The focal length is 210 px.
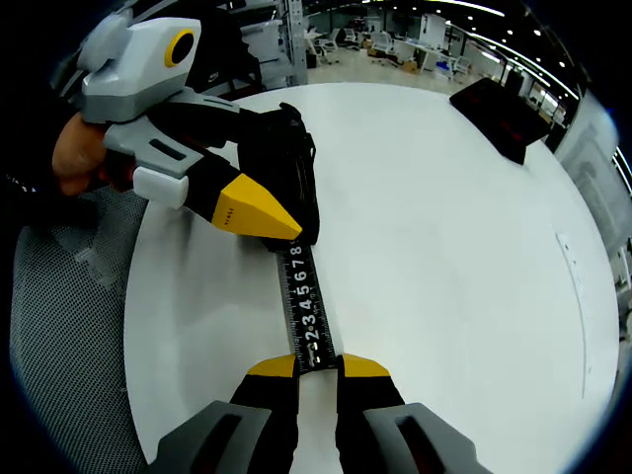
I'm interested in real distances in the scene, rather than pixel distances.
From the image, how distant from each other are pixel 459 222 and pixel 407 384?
154 mm

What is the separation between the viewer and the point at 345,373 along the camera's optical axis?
0.083 metres

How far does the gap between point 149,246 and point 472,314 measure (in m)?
0.323

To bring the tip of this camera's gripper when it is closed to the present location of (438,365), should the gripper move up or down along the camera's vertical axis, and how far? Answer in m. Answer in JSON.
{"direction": "down", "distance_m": 0.021}

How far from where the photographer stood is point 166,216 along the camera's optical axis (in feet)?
0.644

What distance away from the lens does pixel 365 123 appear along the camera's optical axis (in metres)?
0.254

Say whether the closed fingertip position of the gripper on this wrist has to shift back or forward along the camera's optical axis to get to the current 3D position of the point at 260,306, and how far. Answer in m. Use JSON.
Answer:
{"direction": "forward", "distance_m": 0.021}

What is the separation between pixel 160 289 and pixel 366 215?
0.671 feet

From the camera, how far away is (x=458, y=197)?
18.5 cm

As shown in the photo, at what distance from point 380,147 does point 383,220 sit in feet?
0.372

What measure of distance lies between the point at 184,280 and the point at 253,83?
0.977 metres

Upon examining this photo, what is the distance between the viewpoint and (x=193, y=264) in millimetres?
165

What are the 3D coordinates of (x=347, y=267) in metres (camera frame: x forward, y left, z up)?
(0.157, -0.022, -0.012)

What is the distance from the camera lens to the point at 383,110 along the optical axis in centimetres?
27.9

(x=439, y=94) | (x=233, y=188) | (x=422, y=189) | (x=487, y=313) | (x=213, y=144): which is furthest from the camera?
(x=439, y=94)

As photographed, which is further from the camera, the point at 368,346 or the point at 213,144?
the point at 213,144

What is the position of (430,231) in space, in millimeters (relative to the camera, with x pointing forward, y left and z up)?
(168, -99, 18)

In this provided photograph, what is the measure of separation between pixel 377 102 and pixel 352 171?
219 mm

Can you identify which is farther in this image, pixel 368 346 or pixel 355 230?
pixel 355 230

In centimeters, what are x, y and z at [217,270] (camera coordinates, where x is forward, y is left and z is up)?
(16.1, 8.5, -1.6)

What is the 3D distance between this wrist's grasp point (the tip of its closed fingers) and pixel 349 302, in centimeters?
3.6

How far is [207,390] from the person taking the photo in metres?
0.115

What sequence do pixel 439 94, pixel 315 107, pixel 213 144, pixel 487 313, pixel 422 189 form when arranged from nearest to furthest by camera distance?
pixel 487 313, pixel 213 144, pixel 422 189, pixel 315 107, pixel 439 94

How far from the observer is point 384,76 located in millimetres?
1984

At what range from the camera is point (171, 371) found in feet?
0.393

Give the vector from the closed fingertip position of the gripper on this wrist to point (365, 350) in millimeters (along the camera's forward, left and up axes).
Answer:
(3, -28, -5)
